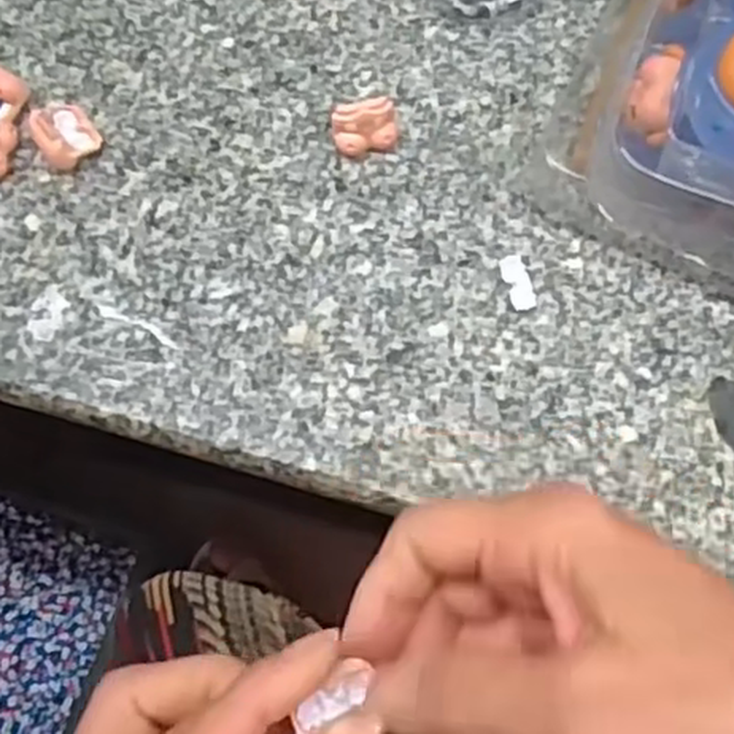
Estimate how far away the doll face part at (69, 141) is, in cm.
33.4
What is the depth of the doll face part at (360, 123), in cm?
33.1
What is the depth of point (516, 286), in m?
0.314
